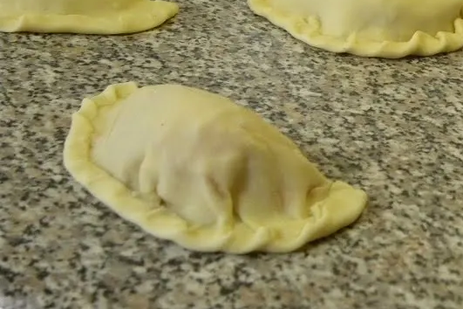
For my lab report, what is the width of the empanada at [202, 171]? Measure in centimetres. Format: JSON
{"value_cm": 7.9}
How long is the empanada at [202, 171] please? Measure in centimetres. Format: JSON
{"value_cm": 15.5}
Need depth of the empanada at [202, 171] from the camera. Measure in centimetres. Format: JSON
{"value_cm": 65.3}
